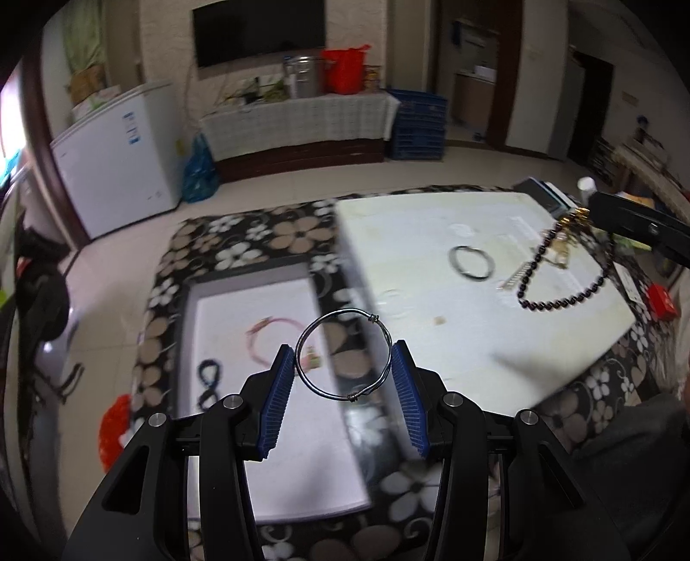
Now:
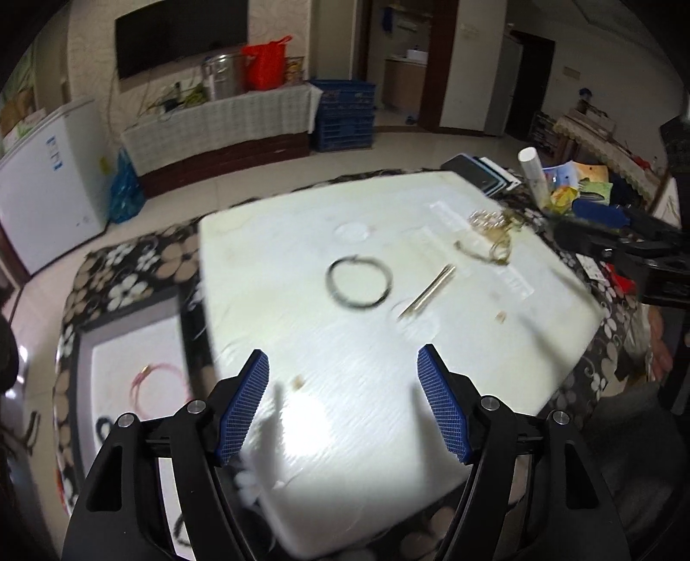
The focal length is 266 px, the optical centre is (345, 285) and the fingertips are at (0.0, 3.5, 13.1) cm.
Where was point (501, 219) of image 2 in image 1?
[563, 235]
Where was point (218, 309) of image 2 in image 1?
[372, 267]
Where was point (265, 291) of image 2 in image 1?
[406, 260]
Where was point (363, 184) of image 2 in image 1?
[463, 197]
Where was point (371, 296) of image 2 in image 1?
[481, 273]
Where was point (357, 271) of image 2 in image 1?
[470, 256]
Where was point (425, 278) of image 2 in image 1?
[512, 268]
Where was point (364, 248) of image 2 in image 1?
[471, 242]
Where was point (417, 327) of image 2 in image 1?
[508, 298]
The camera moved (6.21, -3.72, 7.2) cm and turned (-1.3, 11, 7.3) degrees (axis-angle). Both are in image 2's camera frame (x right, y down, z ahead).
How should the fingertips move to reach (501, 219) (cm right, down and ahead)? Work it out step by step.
Same point in image 1: (563, 235)
Lens distortion: too large to triangulate
Depth: about 24.4 cm
Right of the camera: about 16.8 cm
Down from the camera: about -7.2 cm
From the fingertips = (right, down, depth) - fingertips = (16.8, -7.2, 24.4) - (0.0, 3.5, 13.1) = (16.8, -10.7, 11.3) cm
Would closing now pinch that exact spot? no
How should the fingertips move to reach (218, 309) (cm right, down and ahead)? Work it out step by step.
Same point in image 1: (372, 267)
Lens distortion: too large to triangulate
Depth: about 16.6 cm
Right of the camera: about -8.6 cm
Down from the camera: about 1.6 cm
From the fingertips = (right, down, depth) - fingertips = (-8.6, 1.6, 16.6) - (0.0, 3.5, 13.1) = (-8.6, -1.9, 3.5) cm
Would closing now pinch that exact spot? no
